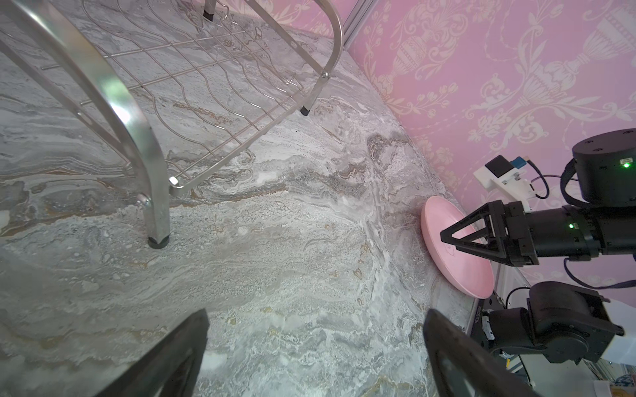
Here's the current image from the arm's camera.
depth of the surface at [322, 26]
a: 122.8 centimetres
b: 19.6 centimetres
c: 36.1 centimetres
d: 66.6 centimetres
d
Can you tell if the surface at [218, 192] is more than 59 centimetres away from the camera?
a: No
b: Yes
a
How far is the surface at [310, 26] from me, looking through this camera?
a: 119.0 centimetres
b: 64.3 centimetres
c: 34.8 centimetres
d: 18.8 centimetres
b
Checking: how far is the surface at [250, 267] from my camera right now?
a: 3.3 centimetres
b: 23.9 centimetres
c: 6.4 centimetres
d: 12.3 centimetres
b
